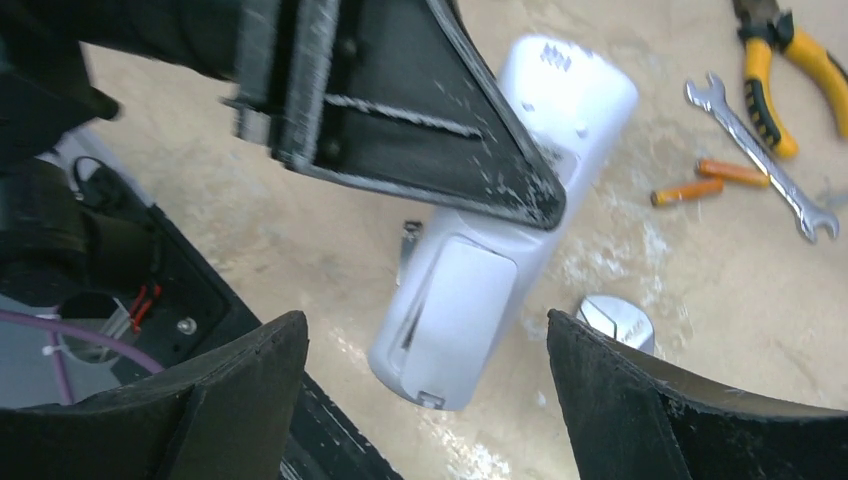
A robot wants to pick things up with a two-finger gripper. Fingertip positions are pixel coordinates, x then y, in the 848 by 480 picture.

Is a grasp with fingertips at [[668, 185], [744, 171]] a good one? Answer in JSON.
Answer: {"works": false, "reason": "too_narrow"}

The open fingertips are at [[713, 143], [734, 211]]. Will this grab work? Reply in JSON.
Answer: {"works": true}

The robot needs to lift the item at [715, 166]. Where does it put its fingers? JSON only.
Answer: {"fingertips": [[707, 141], [711, 219]]}

